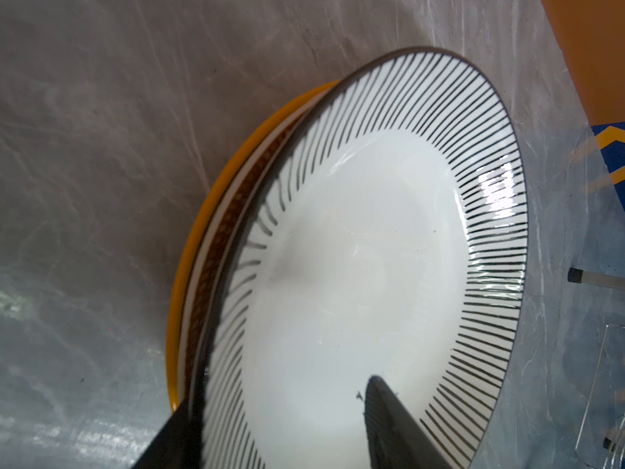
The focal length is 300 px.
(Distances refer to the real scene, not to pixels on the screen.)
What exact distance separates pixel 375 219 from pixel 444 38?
0.467 ft

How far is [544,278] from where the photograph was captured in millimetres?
340

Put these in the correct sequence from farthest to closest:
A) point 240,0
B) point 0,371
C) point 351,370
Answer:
point 351,370
point 240,0
point 0,371

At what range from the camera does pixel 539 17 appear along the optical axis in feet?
0.883

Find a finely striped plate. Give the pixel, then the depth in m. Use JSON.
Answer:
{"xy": [360, 242], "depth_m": 0.149}

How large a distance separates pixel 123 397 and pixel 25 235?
2.86 inches

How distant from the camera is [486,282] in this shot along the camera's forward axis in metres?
0.184

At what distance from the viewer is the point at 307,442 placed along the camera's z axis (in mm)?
140

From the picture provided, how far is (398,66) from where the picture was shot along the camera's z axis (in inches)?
4.38

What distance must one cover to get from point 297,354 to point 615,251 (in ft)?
1.791

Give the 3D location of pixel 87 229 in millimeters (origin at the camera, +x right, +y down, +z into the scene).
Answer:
(-87, -2, 108)

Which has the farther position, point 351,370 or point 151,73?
point 351,370

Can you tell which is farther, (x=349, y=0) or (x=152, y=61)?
(x=349, y=0)

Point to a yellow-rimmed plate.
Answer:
(198,223)

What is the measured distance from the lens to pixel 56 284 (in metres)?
0.105

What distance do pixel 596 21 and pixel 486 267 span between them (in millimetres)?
285

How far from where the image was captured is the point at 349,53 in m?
0.164

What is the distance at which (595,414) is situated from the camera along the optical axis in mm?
498

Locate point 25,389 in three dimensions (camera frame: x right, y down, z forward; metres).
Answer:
(-0.107, 0.054, 0.104)
